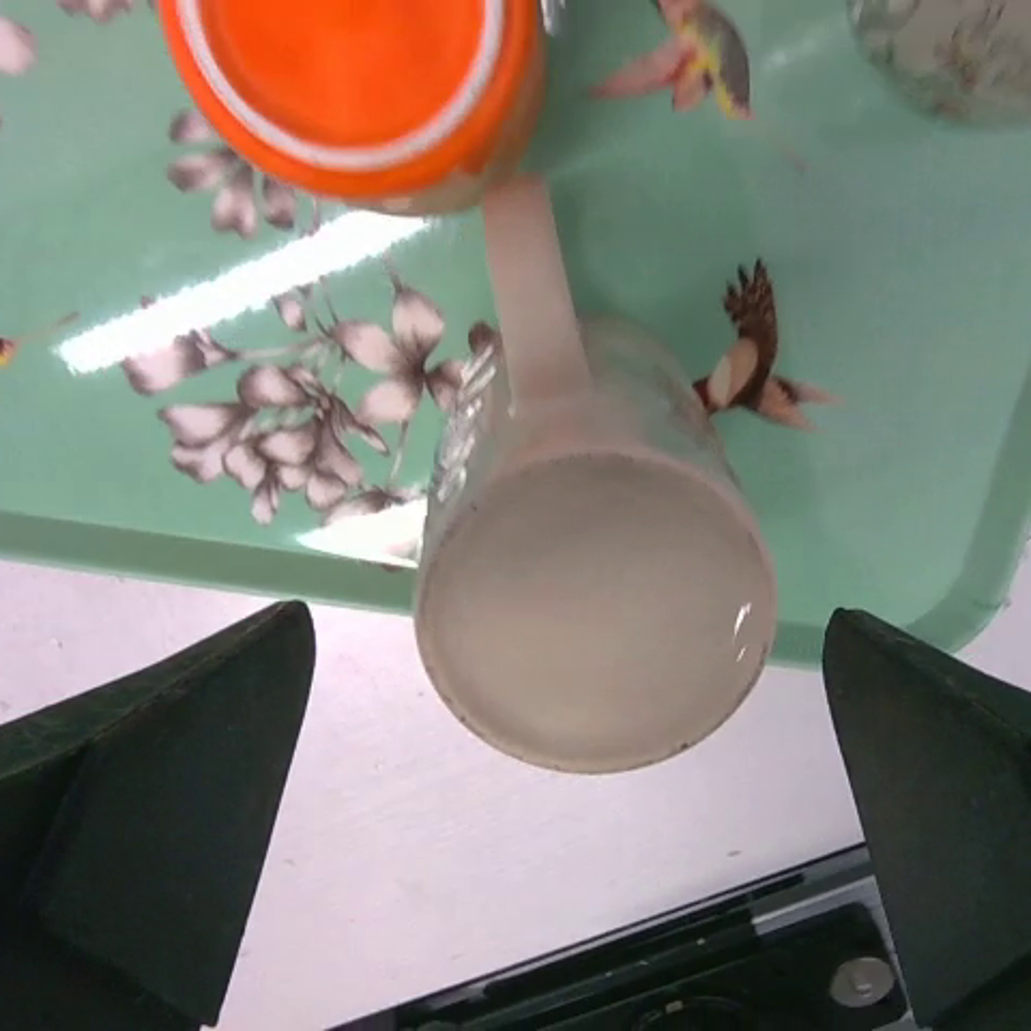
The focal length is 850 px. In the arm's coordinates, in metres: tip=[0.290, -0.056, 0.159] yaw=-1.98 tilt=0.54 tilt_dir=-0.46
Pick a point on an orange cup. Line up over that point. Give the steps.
Orange cup: pixel (389, 106)
Going straight down, the gripper lands at: (565, 571)
Error right in the picture ≈ -0.038 m
Error up in the picture ≈ 0.091 m
Picture right, in the arm's axes = (cos(yaw), sin(yaw)) = (cos(-1.98), sin(-1.98)) = (-0.398, -0.917)
Picture up, in the arm's axes = (-sin(yaw), cos(yaw)) = (0.917, -0.398)
Move = error right × picture right + error up × picture up = -0.038 × (-0.398, -0.917) + 0.091 × (0.917, -0.398) = (0.099, -0.001) m
Target = tip + move = (0.290, -0.056) + (0.099, -0.001) = (0.389, -0.057) m
Length of the move = √(0.099² + (-0.001)²) = 0.099 m
Lined up before the move (within 0.02 m)? 0.099 ≥ 0.02, so no
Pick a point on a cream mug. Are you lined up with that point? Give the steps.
Cream mug: pixel (600, 611)
Going straight down, the gripper lands at: (565, 571)
Error right in the picture ≈ 0.007 m
Error up in the picture ≈ -0.009 m
Picture right, in the arm's axes = (cos(yaw), sin(yaw)) = (cos(-1.98), sin(-1.98)) = (-0.398, -0.917)
Picture up, in the arm's axes = (-sin(yaw), cos(yaw)) = (0.917, -0.398)
Move = error right × picture right + error up × picture up = 0.007 × (-0.398, -0.917) + (-0.009) × (0.917, -0.398) = (-0.011, -0.003) m
Target = tip + move = (0.290, -0.056) + (-0.011, -0.003) = (0.279, -0.059) m
Length of the move = √((-0.011)² + (-0.003)²) = 0.011 m
Lined up (within 0.02 m)? 0.011 < 0.02, so yes
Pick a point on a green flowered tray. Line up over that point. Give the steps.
Green flowered tray: pixel (181, 370)
Going straight down, the gripper lands at: (565, 571)
Error right in the picture ≈ -0.129 m
Error up in the picture ≈ 0.018 m
Picture right, in the arm's axes = (cos(yaw), sin(yaw)) = (cos(-1.98), sin(-1.98)) = (-0.398, -0.917)
Picture up, in the arm's axes = (-sin(yaw), cos(yaw)) = (0.917, -0.398)
Move = error right × picture right + error up × picture up = -0.129 × (-0.398, -0.917) + 0.018 × (0.917, -0.398) = (0.068, 0.111) m
Target = tip + move = (0.290, -0.056) + (0.068, 0.111) = (0.358, 0.055) m
Length of the move = √(0.068² + 0.111²) = 0.130 m
Lined up before the move (within 0.02 m)? 0.130 ≥ 0.02, so no
